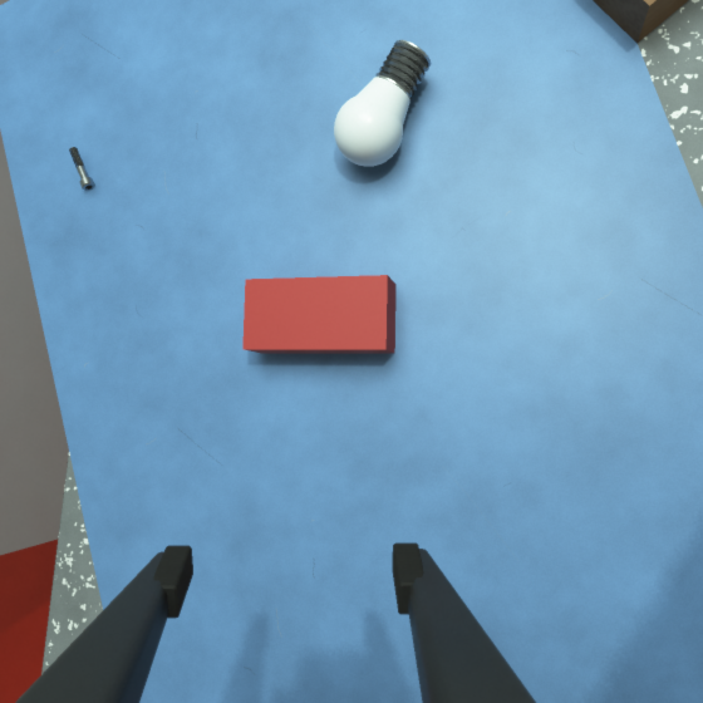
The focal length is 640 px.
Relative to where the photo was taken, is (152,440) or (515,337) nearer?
(515,337)

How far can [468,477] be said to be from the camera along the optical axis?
0.377 metres

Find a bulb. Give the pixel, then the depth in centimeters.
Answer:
[381,108], 37.0 centimeters

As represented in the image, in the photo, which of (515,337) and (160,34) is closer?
(515,337)

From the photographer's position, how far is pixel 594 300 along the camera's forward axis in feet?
1.209

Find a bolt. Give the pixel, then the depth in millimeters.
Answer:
[82, 171], 454 millimeters

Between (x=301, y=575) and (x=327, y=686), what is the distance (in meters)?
0.066

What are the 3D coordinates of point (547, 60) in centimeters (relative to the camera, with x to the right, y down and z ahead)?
(11.8, -17.5, 38.7)

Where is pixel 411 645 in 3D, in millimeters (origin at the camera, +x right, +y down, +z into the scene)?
(35, 173, 377)

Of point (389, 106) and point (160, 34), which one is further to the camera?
point (160, 34)

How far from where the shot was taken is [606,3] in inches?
14.66

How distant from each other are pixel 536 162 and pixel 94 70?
322 millimetres

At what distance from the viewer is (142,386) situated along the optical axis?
1.430 feet

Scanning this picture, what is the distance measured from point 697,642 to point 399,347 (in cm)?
22.6

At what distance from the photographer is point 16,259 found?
2.696ft

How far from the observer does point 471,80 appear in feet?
1.305

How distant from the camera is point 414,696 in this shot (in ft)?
1.227

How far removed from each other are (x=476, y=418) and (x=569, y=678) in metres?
0.150

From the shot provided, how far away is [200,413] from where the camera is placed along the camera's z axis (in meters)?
0.423

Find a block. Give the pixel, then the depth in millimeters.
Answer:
(320, 315), 379 millimeters
